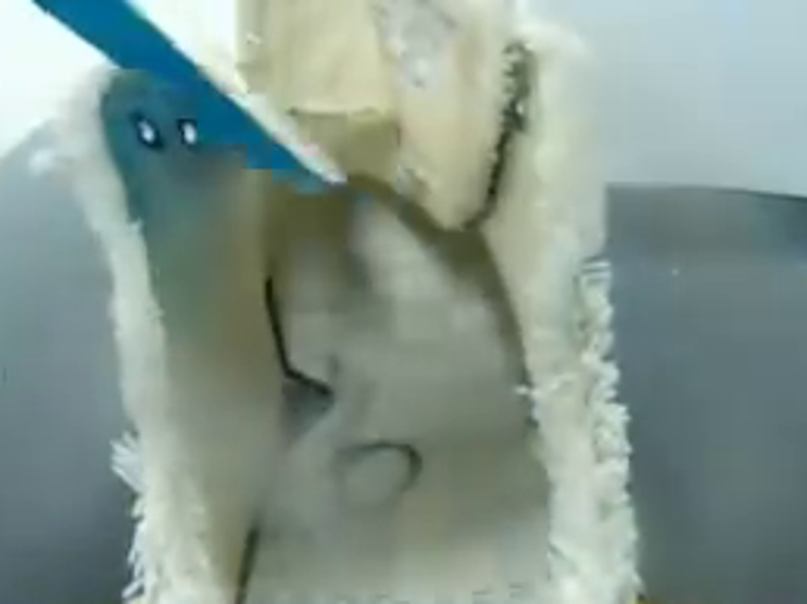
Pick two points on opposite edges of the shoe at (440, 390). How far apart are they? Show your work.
Real span ≈ 7.0 cm
Endpoints: (134, 430), (612, 368)
Span in the image = √((612 - 134)² + (430 - 368)²) = 482 px
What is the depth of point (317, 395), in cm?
16.0
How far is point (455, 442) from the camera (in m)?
0.149
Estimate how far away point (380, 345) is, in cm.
16.2
